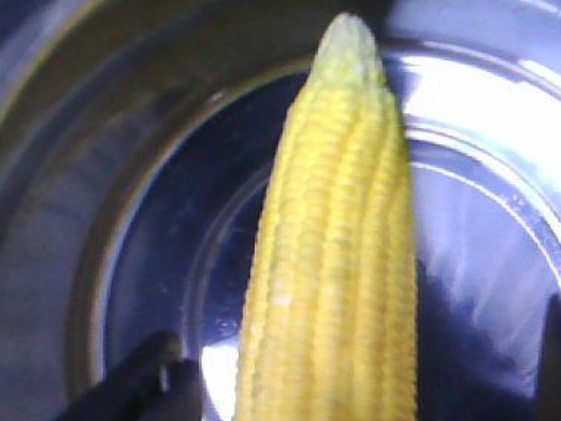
Q1. So how far away from us is the corn at <324, 346> in this picture, in millimeters? Leave out the unit.
A1. 158

Q2. Distance of the corn at <324, 346> relative to the surface at <523, 152>, in millimeters? Leave out the unit.
A2. 115

Q3. Distance of the surface at <145, 150> from camera < 100 millimetres? (yes/no)
A3. no

